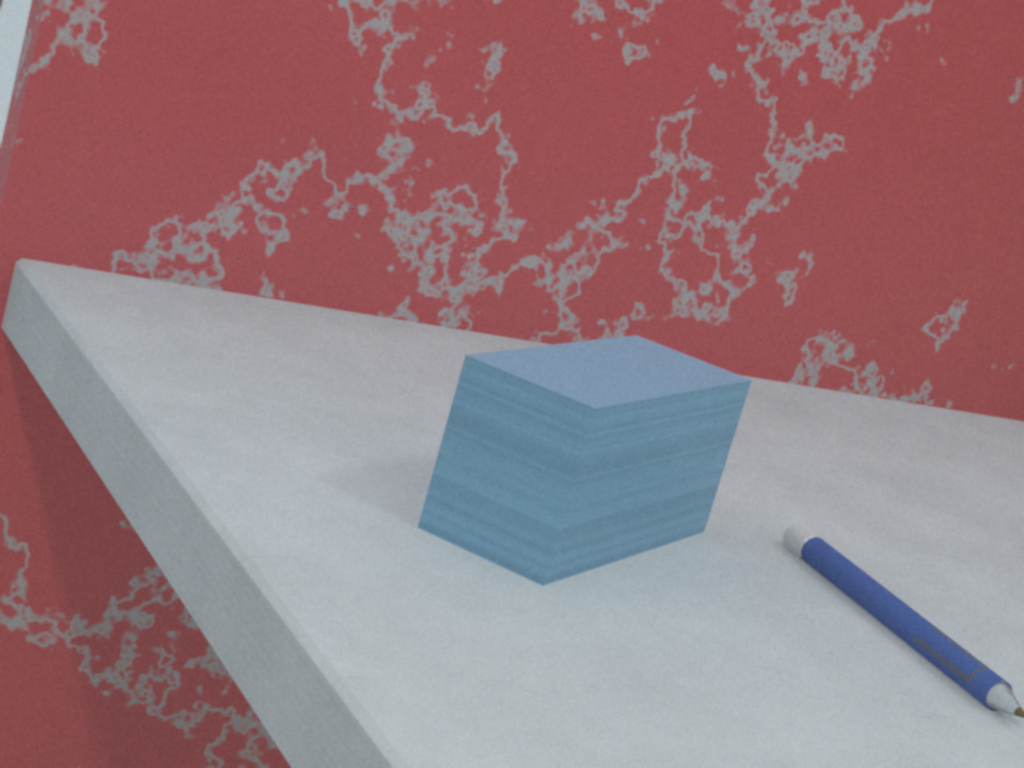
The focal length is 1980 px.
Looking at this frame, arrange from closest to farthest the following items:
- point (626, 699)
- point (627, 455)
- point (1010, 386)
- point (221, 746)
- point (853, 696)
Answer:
point (626, 699), point (853, 696), point (627, 455), point (221, 746), point (1010, 386)

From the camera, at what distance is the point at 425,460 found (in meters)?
0.640

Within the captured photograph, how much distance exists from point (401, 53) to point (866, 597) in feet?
1.015

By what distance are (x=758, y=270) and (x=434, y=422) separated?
0.854 ft

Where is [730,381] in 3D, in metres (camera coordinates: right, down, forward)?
(0.069, -0.001, 0.625)

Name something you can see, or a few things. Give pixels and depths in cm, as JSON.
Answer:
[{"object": "block", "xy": [581, 454], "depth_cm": 54.3}]

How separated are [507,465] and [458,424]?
0.019 meters

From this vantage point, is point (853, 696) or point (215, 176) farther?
point (215, 176)

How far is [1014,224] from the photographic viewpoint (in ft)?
3.124

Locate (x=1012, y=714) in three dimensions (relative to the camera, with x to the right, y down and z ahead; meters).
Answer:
(0.138, 0.091, 0.546)

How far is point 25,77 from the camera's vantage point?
0.735 metres

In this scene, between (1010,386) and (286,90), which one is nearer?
(286,90)

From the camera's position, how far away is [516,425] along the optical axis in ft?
1.814

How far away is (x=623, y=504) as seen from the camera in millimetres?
581

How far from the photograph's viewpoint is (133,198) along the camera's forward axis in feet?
2.503

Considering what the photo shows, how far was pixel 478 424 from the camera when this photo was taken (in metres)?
0.559

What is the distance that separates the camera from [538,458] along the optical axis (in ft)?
1.805

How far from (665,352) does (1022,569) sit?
0.564 feet
